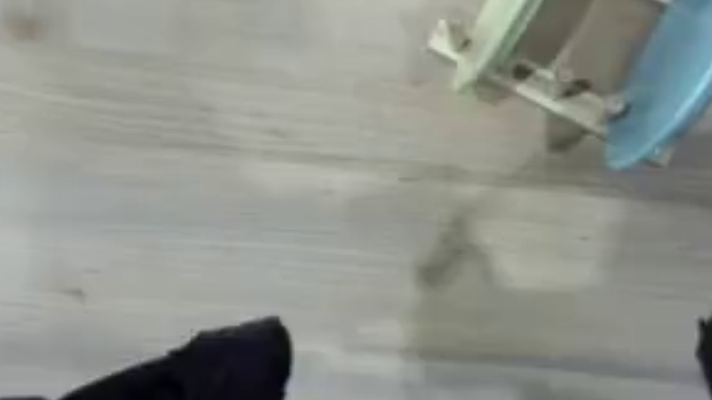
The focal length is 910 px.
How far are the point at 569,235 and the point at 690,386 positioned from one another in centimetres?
9.7

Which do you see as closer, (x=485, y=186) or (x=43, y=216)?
(x=485, y=186)

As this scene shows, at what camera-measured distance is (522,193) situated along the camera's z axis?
17.22 inches

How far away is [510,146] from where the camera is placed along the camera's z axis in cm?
43.8

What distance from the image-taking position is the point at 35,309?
1.549 feet

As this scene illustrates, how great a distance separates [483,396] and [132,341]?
176mm

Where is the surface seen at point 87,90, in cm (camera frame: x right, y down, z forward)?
(-12.8, -5.2, 46.8)

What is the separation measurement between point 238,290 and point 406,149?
10.8 cm

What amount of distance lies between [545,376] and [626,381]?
1.60 inches

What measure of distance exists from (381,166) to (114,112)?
0.434ft

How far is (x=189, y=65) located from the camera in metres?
0.461

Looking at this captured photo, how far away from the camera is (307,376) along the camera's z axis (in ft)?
1.484

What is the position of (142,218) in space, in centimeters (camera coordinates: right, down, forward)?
(-10.3, 1.0, 46.5)

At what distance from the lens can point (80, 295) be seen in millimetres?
469

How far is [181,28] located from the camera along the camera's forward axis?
1.516 feet

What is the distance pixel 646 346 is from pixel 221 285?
212 millimetres

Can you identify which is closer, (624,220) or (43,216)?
(624,220)

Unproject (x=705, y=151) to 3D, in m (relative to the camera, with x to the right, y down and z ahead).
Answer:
(0.170, -0.024, 0.424)

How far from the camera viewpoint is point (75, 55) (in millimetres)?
469

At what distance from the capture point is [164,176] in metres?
0.463

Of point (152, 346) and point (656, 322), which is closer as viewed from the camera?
point (656, 322)
